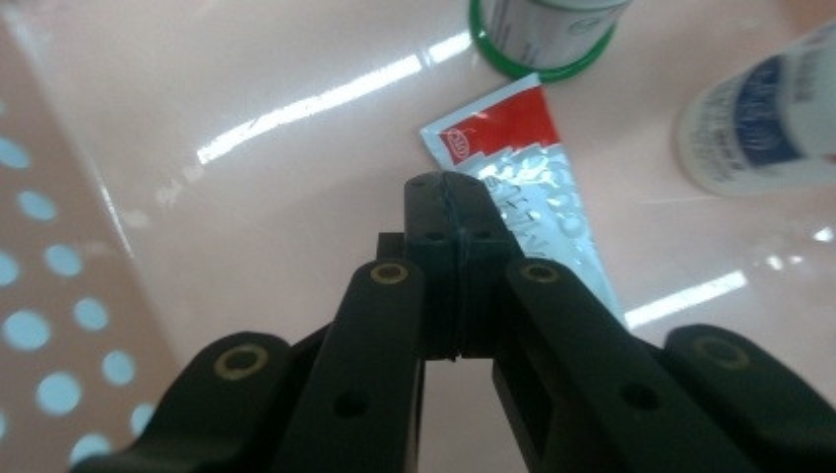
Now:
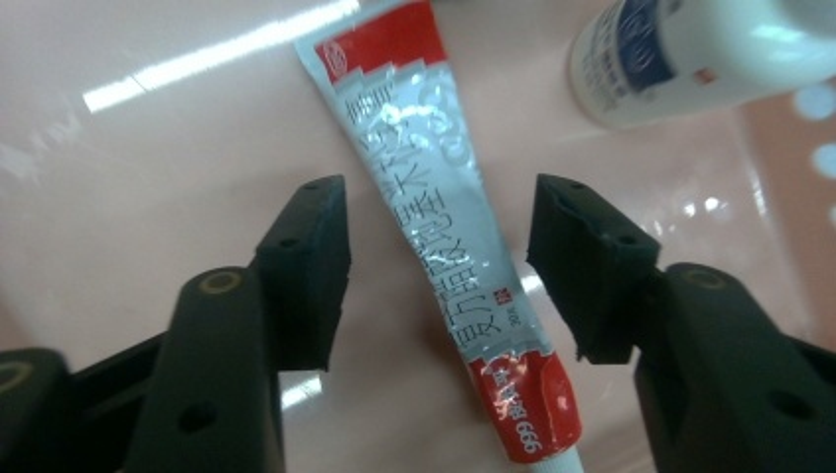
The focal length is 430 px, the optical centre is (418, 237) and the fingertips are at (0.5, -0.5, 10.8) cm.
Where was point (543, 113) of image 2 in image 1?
[649, 181]
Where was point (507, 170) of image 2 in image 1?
[614, 233]
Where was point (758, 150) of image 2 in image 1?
out of view
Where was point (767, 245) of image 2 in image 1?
out of view
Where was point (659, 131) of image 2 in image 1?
[771, 197]
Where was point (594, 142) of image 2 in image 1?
[700, 205]
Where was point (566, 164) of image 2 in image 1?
[672, 225]
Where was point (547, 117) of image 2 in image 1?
[652, 182]
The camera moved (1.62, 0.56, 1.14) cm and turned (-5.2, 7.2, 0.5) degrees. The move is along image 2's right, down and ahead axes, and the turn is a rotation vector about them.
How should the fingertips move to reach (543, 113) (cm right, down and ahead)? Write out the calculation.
In image 1: (649, 181)
Lens distortion: small
Without the rotation = (649, 181) rotated by (5.2, -7.2, -0.5) degrees = (586, 143)
Shift in x = 586 - 543 = 43 px
Pixels from centre = 586 - 418 = 168 px
Depth = (focal length · move right - pixels from centre · move ahead) / shift = (430 · 1.62 - 168 · 1.14) / 43 = (696.6 - 191.52) / 43 = 505.08 / 43 = 11.7 cm
Right of the camera = (x - centre x) · depth / focal length = (543 - 418) · 11.7 / 430 = 3.4 cm
Down from the camera = (y - centre y) · depth / focal length = (113 - 237) · 11.7 / 430 = -3.4 cm
Offset = (right, down, depth) - fingertips = (3.4, -3.4, 11.7) - (0.5, -0.5, 10.8) = (2.9, -2.9, 0.9) cm
Is that point where the fingertips would close? no
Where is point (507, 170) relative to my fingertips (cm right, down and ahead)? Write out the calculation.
In image 1: (614, 233)
Lens distortion: small
Without the rotation = (614, 233) rotated by (5.2, -7.2, -0.5) degrees = (553, 193)
Shift in x = 553 - 507 = 46 px
Pixels from centre = 553 - 418 = 135 px
Depth = (focal length · move right - pixels from centre · move ahead) / shift = (430 · 1.62 - 135 · 1.14) / 46 = (696.6 - 153.9) / 46 = 542.7 / 46 = 11.8 cm
Right of the camera = (x - centre x) · depth / focal length = (507 - 418) · 11.8 / 430 = 2.4 cm
Down from the camera = (y - centre y) · depth / focal length = (170 - 237) · 11.8 / 430 = -1.8 cm
Offset = (right, down, depth) - fingertips = (2.4, -1.8, 11.8) - (0.5, -0.5, 10.8) = (1.9, -1.3, 1.0) cm
Is that point where the fingertips would close? maybe
